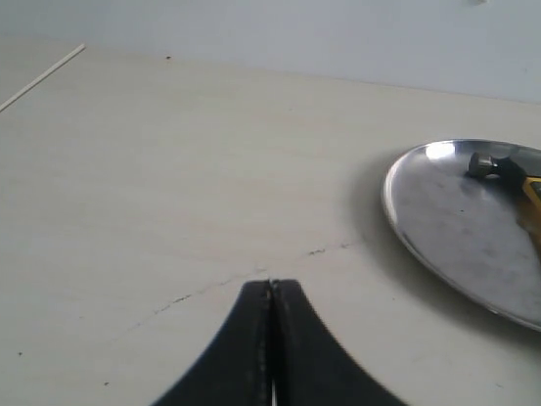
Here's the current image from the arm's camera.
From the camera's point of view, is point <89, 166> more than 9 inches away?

Yes.

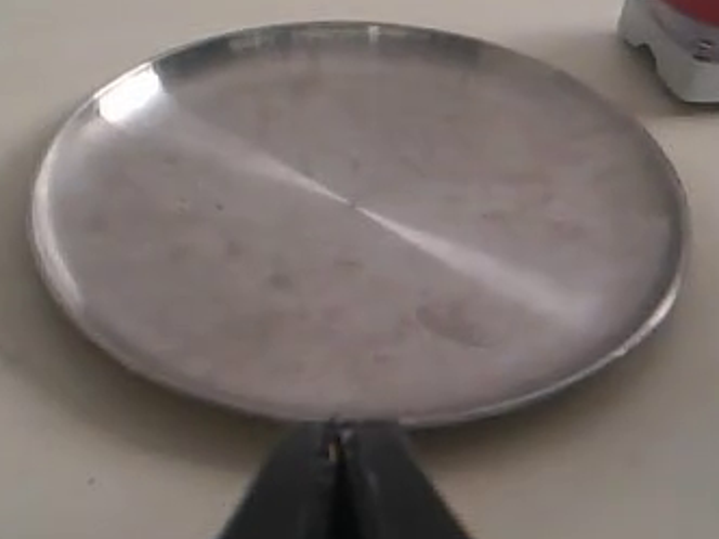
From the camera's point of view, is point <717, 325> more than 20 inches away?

No.

